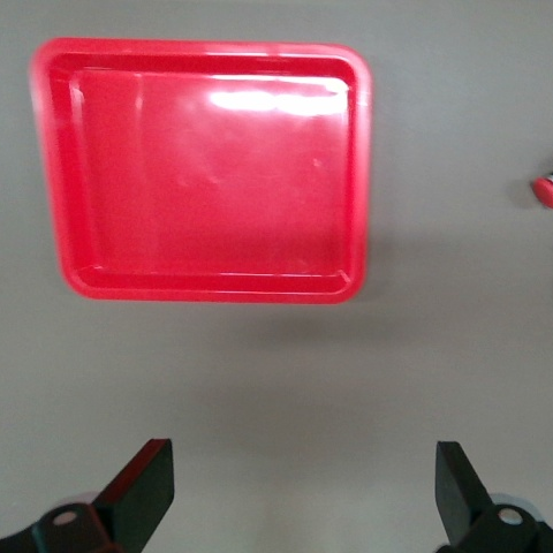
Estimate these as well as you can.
Direction to move the gripper sideways, away from the red tray seen at (x=198, y=173): right.
The vertical direction in the image that takes the gripper toward the red tray seen at (x=198, y=173) is up.
